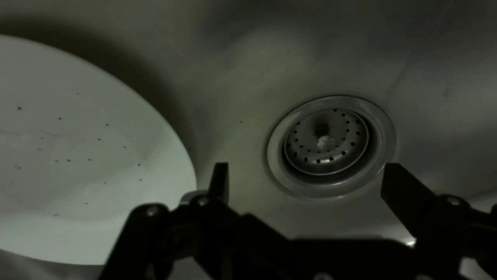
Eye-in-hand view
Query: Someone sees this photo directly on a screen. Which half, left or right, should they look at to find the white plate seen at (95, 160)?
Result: Left
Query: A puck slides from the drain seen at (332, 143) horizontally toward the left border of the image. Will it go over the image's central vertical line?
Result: Yes
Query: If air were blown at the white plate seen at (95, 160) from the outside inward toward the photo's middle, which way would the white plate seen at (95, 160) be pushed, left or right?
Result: Right
